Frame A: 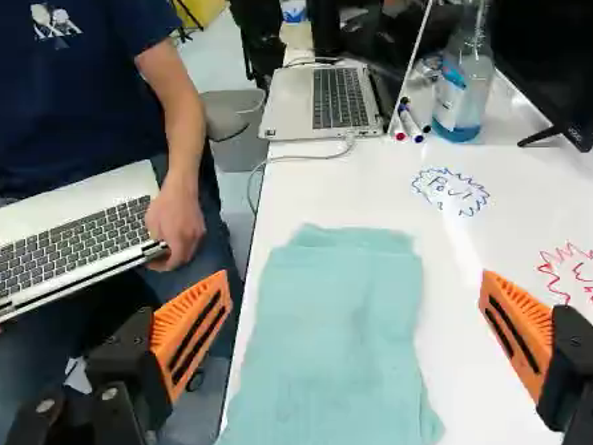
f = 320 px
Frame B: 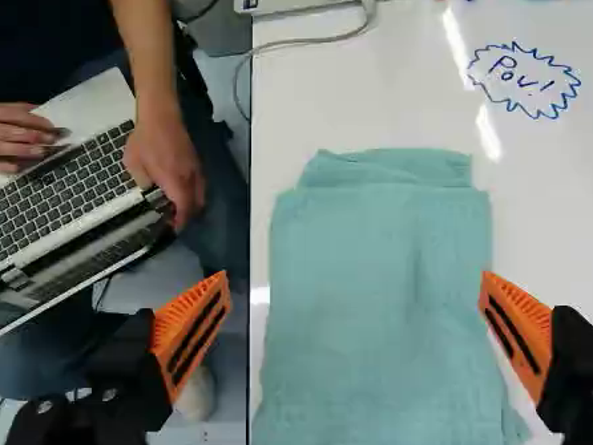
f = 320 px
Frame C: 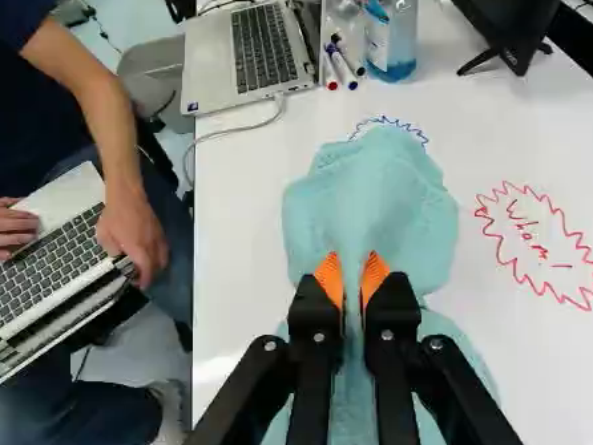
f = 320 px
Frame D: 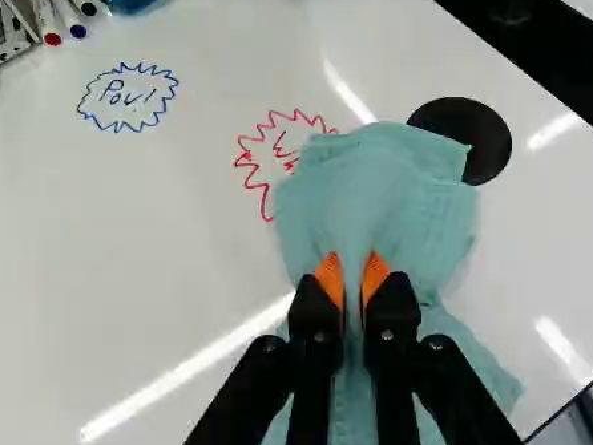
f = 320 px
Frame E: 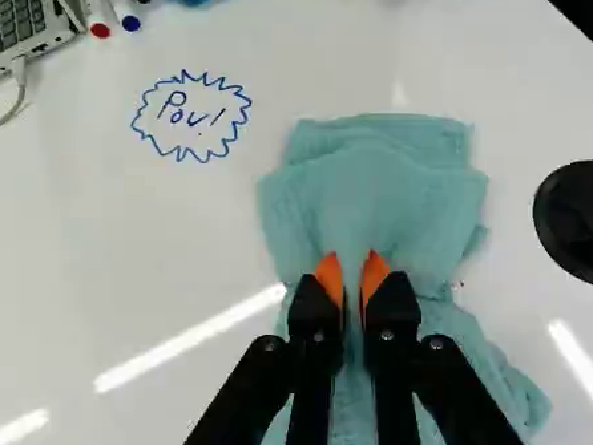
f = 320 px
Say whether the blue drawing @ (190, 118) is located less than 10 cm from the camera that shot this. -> no
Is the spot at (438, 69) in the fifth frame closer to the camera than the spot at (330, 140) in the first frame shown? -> yes
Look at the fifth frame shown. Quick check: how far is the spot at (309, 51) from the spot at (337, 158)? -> 12.7 cm
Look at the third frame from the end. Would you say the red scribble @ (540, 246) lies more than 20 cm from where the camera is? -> yes
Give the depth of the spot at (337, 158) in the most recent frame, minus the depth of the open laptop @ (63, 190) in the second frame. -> -28.8 cm
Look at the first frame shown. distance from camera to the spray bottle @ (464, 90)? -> 44.3 cm
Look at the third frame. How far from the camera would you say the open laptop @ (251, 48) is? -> 59.6 cm
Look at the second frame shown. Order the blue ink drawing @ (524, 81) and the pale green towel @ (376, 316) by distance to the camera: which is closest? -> the pale green towel
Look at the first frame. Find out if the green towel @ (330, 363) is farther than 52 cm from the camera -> no
